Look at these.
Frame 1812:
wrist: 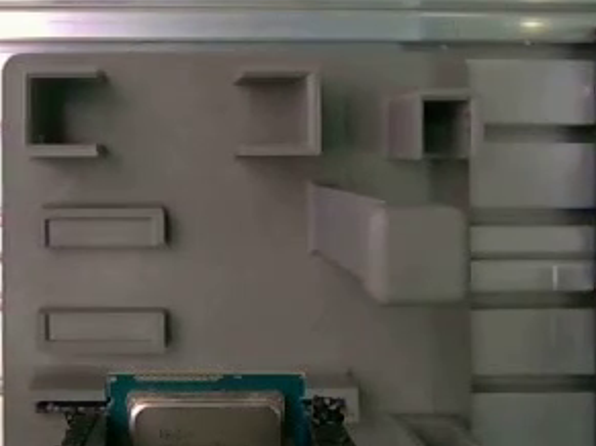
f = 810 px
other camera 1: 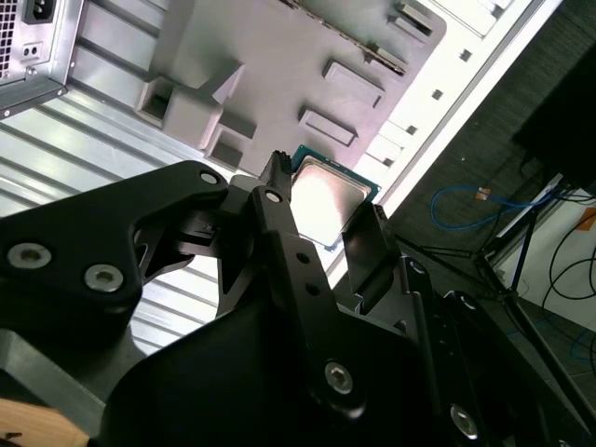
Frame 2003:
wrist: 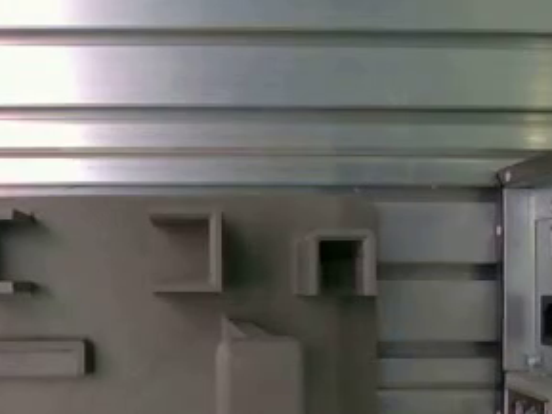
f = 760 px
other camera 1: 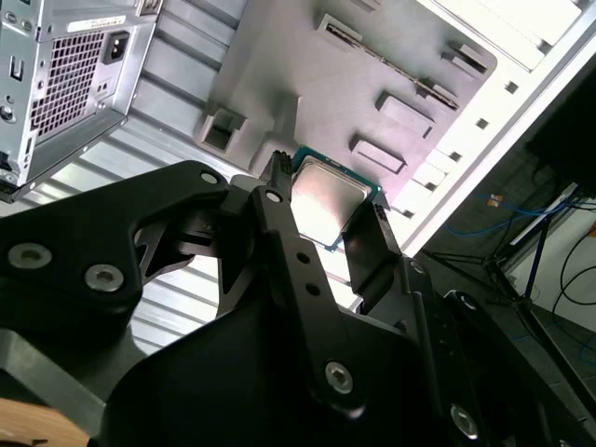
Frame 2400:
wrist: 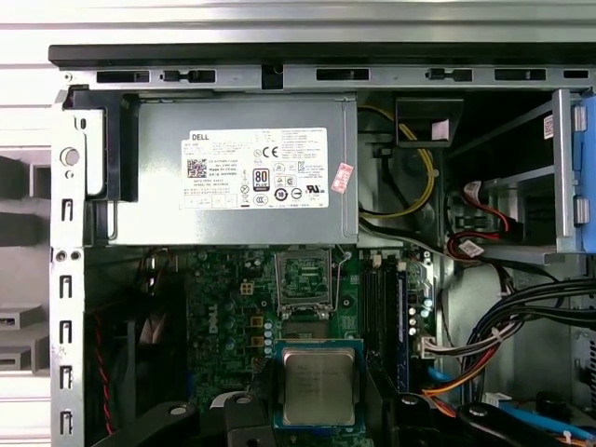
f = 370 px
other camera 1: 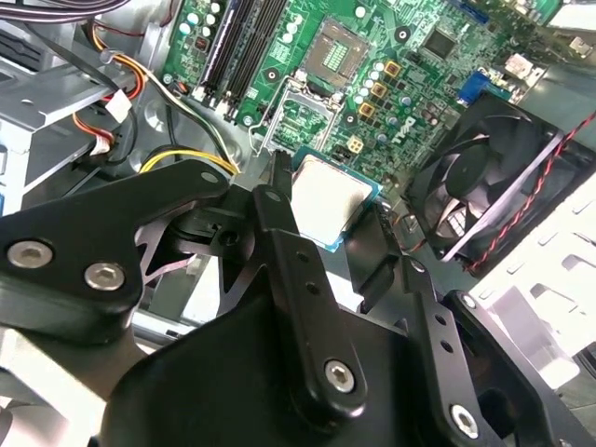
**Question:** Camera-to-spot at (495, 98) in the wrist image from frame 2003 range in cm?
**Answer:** ~40.5 cm.

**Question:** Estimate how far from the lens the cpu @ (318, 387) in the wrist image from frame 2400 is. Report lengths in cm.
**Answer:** ~15.1 cm.

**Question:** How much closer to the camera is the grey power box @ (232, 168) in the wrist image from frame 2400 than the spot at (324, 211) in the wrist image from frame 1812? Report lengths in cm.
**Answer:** 15.8 cm.

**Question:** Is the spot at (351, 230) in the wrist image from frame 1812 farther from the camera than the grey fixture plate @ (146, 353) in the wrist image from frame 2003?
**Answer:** No.

